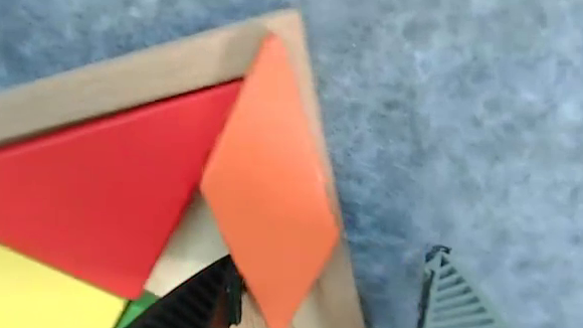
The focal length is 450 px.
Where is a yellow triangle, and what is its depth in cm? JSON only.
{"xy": [17, 310], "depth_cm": 12.7}
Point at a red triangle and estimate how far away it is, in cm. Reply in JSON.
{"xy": [86, 208], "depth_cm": 11.3}
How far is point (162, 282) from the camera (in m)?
0.13
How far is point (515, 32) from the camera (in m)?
0.10
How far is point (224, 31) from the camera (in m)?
0.10
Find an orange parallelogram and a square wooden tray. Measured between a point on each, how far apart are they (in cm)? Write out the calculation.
Orange parallelogram: pixel (272, 198), depth: about 10.6 cm
Square wooden tray: pixel (342, 310), depth: about 12.7 cm
Offset across the image: about 3.7 cm
Depth offset = 12.7 - 10.6 = 2.1 cm
Straight-line distance = sqrt(offset across the image^2 + depth offset^2) = sqrt(3.7^2 + 2.1^2) = 4.3 cm
